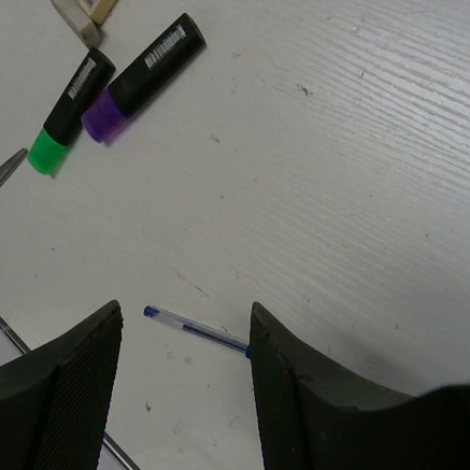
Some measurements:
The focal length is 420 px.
Query: I'm curious how wide the purple highlighter at 174,48 is.
Result: 26 mm.
Query: Tell me how far into the scene the blue pen sits, measured from the camera.
Result: 299 mm.
Query: Please estimate the real-world length of the purple highlighter at 174,48, taking its longest visible dimension.
Result: 105 mm.
